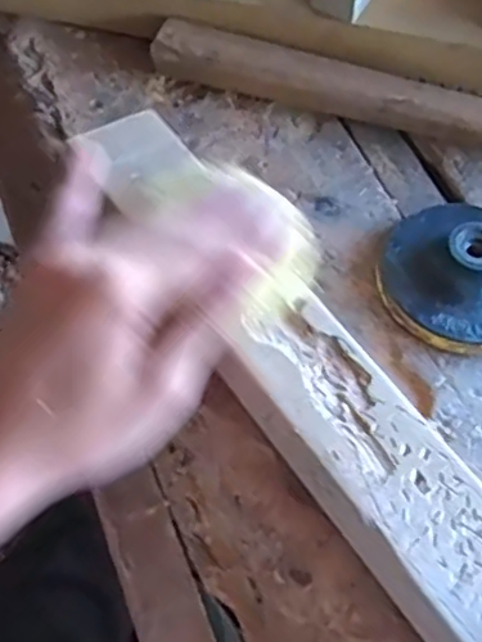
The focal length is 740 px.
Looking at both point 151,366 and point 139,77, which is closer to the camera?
point 151,366

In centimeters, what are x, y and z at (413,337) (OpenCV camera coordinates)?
(8.8, 0.8, 37.1)

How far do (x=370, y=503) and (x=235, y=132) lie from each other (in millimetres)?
243

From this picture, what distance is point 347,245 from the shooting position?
400mm

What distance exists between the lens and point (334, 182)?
0.424 metres

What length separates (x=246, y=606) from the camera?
0.320 m

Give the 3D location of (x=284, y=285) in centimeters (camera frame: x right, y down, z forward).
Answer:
(2.1, -1.6, 34.3)

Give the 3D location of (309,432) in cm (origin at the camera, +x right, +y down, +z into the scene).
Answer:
(2.9, 4.6, 30.6)

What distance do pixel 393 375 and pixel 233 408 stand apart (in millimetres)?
83

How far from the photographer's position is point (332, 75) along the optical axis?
0.425 metres

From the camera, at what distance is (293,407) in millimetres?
311

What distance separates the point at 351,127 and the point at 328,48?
0.158ft

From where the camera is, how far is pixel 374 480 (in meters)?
0.298

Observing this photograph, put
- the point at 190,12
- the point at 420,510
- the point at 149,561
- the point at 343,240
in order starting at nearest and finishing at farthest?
the point at 420,510, the point at 149,561, the point at 343,240, the point at 190,12

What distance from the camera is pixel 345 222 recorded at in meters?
0.409

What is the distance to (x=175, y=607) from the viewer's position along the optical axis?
32.6 centimetres

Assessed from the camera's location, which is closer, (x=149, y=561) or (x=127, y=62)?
(x=149, y=561)

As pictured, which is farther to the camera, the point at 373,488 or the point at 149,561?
the point at 149,561

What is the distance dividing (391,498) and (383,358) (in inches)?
3.56

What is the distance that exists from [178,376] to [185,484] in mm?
71

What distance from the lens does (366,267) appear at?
0.393 metres

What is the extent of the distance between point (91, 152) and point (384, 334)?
17.0 centimetres

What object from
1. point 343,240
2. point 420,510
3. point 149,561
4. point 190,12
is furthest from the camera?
point 190,12
